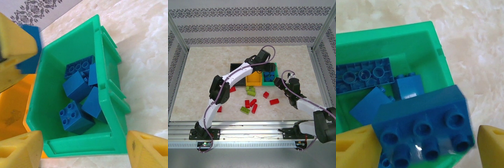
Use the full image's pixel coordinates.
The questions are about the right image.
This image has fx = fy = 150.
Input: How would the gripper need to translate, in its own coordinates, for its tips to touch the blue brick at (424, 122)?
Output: Left: 0.1 in; up: 0.8 in; back: 0.5 in.
